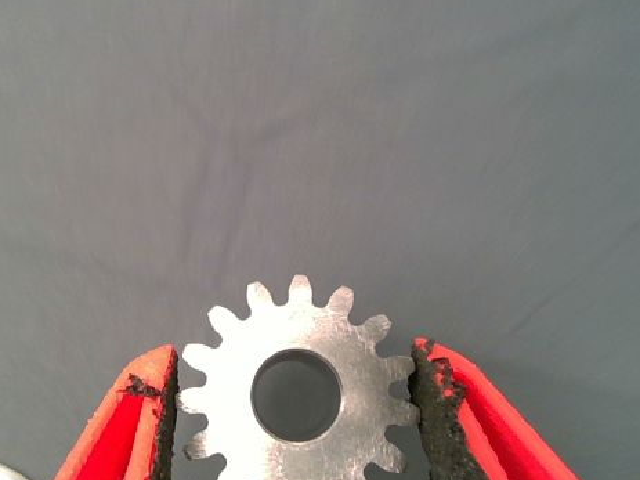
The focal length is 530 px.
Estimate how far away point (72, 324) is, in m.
0.173
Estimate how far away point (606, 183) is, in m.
0.181
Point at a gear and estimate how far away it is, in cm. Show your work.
Pixel: (324, 464)
Endpoints: (193, 413), (389, 394)
Size in the image = √((389 - 193)² + (413 - 394)²) = 197 px
Actual size ≈ 3.2 cm
Distance = focal length · actual size / size in the image = 530 · 3.2 / 197 = 8.6 cm
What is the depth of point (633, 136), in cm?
18.4
